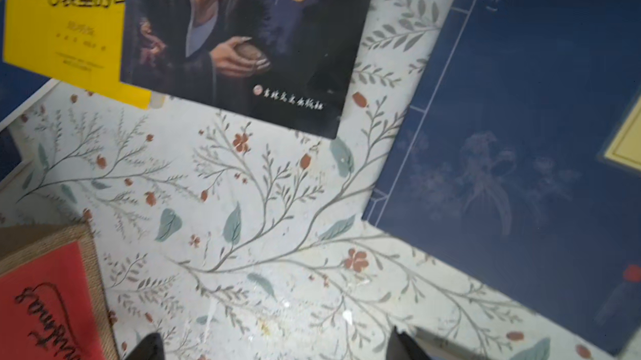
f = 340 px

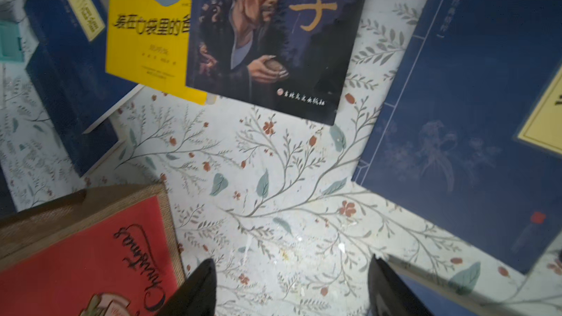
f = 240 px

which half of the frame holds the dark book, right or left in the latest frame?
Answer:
right
